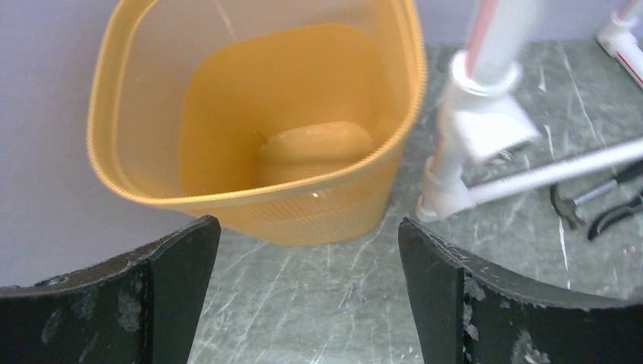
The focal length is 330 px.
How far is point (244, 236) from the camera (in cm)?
51.2
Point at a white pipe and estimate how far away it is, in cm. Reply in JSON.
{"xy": [507, 17], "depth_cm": 13.3}
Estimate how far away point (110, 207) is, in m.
0.351
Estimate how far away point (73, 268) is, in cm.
31.2
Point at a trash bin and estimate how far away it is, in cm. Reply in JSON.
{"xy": [258, 94], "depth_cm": 45.5}
